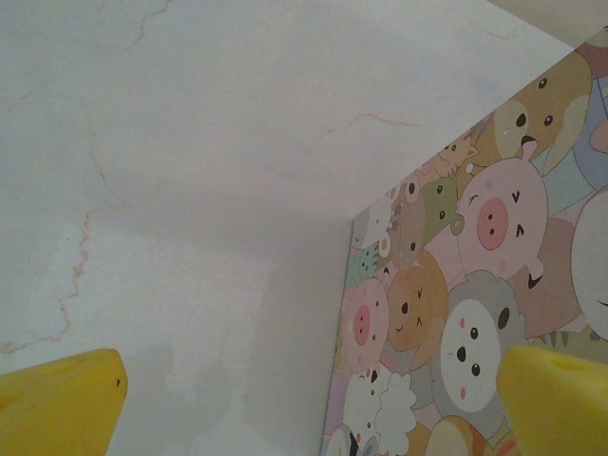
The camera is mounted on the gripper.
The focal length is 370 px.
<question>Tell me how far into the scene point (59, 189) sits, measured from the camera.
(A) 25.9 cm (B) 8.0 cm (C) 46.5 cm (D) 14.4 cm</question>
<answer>(A)</answer>
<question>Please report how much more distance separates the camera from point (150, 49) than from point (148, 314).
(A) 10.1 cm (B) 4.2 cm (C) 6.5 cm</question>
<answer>(C)</answer>
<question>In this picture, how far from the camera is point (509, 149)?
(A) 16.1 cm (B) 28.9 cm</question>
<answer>(A)</answer>
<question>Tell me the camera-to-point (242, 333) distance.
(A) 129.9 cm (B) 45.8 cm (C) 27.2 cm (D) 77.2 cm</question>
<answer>(C)</answer>
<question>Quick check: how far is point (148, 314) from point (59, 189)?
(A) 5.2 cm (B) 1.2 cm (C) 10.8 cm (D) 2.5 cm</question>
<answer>(C)</answer>
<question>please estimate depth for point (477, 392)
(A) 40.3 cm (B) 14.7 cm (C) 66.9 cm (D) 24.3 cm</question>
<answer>(B)</answer>
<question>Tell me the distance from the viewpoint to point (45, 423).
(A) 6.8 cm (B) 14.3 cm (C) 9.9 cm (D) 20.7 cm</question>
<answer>(A)</answer>
